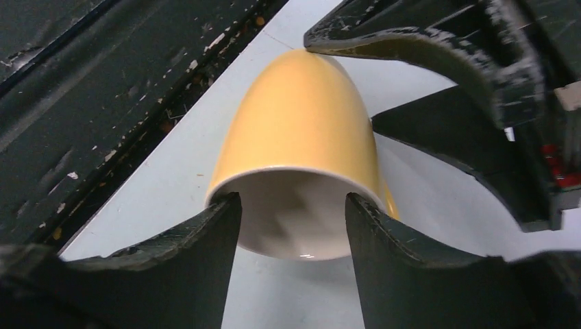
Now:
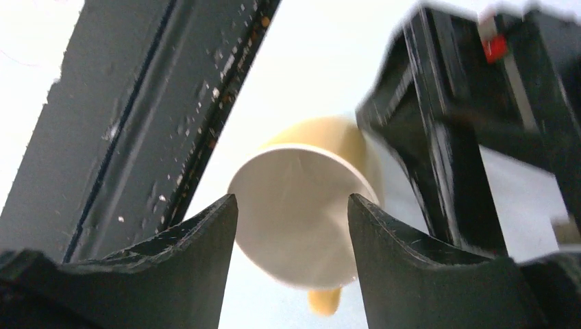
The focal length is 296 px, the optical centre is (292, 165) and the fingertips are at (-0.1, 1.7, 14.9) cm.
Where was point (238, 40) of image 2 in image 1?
[233, 21]
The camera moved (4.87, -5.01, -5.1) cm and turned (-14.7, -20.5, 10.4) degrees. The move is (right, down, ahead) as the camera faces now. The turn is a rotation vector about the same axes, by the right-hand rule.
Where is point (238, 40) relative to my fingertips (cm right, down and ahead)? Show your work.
Same point in image 1: (233, 21)
Lens distortion: small
Corrected for the turn = (233, 21) rotated by (14.7, 20.5, -10.4) degrees = (303, -78)
Parallax in y = -78 - 40 = -118 px
Pixels from centre = -78 - 165 = -243 px
Depth = (focal length · move down - pixels from centre · move ahead) / parallax = (296 · (-5.01) - (-243) · (-5.1)) / (-118) = (-1482.96 - 1239.3) / (-118) = -2722.26 / (-118) = 23.1 cm
Right of the camera = (x - centre x) · depth / focal length = (238 - 292) · 23.1 / 296 = -4.2 cm
Down from the camera = (y - centre y) · depth / focal length = (40 - 165) · 23.1 / 296 = -9.8 cm
Offset = (right, down, depth) - fingertips = (-4.2, -9.8, 23.1) - (-0.1, 1.7, 14.9) = (-4.1, -11.5, 8.2) cm
Between the fingers? no
